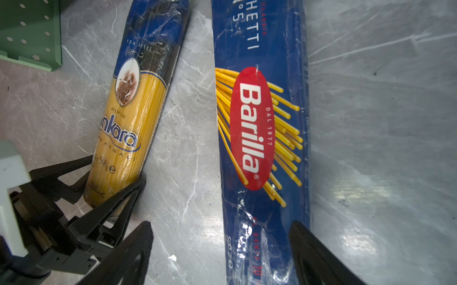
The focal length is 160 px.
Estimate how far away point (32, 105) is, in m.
0.375
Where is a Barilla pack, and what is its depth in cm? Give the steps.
Location: (257, 28)
Edges: (219, 143), (308, 139)
Size in pixels = sqrt((308 - 219)^2 + (143 - 139)^2) = 89 px
Real size ≈ 6.5 cm
Depth = focal length * real size / size in pixels = 160 * 6.5 / 89 = 11.7 cm
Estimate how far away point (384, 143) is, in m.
0.117
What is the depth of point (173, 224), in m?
0.200
